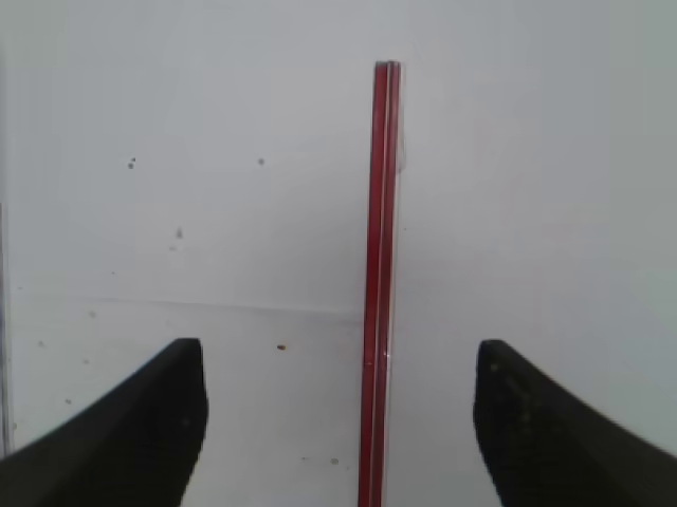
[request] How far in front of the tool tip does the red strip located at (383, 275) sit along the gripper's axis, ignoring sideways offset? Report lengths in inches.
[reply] 3.8 in from the fingertips.
